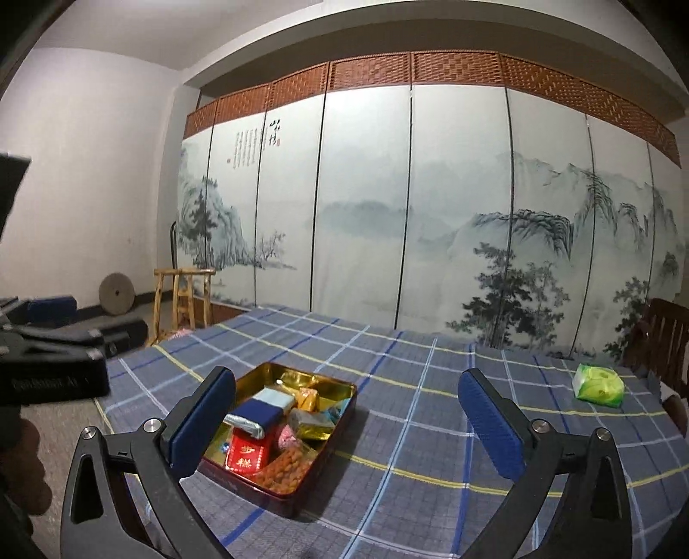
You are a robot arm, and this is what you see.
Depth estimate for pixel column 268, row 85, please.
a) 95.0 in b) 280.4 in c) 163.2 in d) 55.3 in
d)
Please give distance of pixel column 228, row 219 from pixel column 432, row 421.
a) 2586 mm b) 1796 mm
b)
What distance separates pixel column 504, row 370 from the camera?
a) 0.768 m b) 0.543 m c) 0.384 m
b)
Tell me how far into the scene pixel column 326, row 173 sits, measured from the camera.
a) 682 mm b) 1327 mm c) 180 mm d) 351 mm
b)
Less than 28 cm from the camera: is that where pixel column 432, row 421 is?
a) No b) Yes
a)
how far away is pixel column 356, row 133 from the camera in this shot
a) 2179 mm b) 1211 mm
b)
